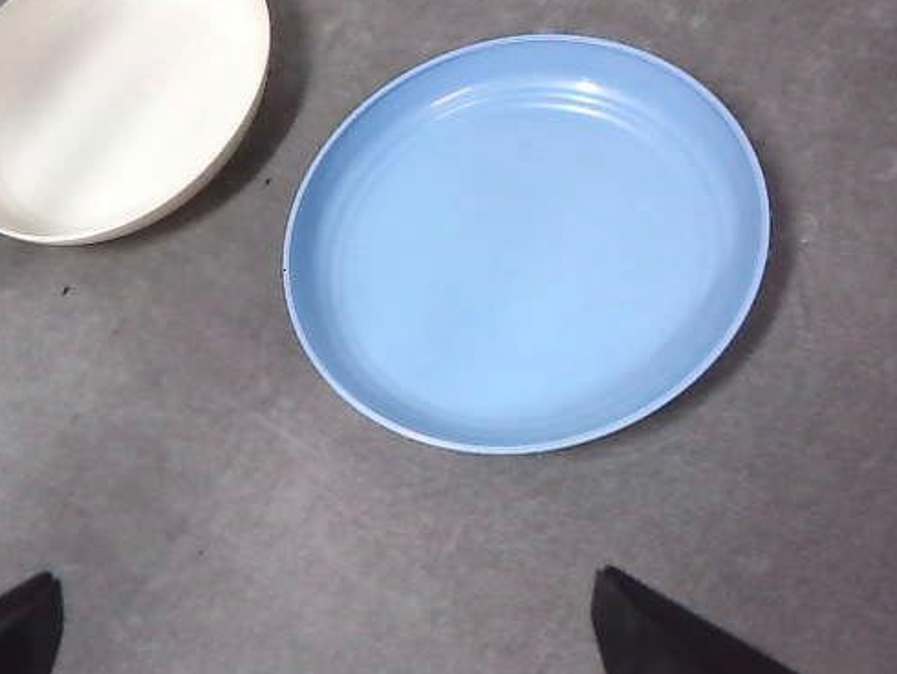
Along the tool's up/down axis, how far is the blue plate located at (526, 244) from the gripper's pointing line? (Unit: centimeters) Positive means down. -0.3
Test item: indicate whether the white plate located at (107, 90) is located left or right of the gripper. left
How much up-down offset separates the white plate located at (107, 90) from the TCP's approach line in the tool frame? (Unit: centimeters) Positive means down. -6.5
Is the blue plate located at (526, 244) to the gripper's left or to its right? right
